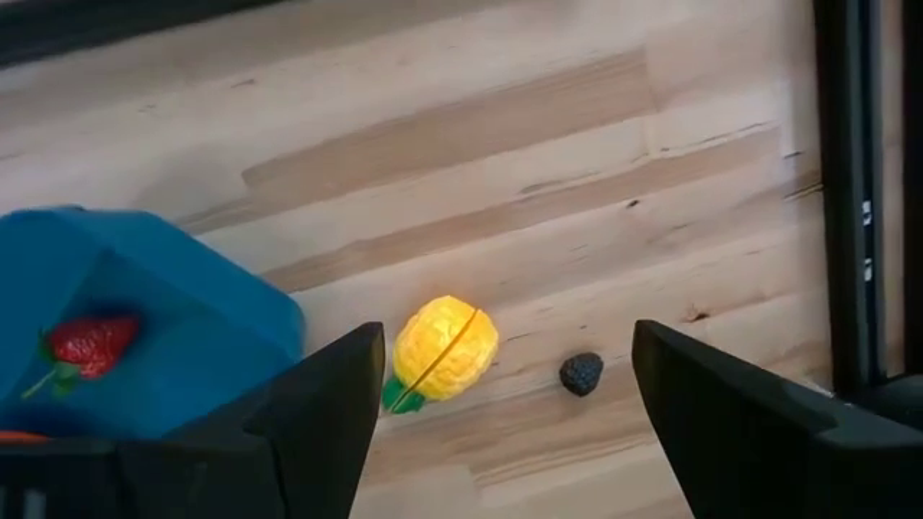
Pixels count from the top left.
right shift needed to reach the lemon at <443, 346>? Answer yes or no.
no

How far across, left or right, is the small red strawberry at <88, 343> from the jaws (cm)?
19.6 cm to the left

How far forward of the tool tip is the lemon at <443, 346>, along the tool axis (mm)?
106 mm

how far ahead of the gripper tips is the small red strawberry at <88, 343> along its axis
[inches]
3.9 in

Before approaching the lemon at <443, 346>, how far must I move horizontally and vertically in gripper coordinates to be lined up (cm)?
2.4 cm to the left, 6.6 cm down

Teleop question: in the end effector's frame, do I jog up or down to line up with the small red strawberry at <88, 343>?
down

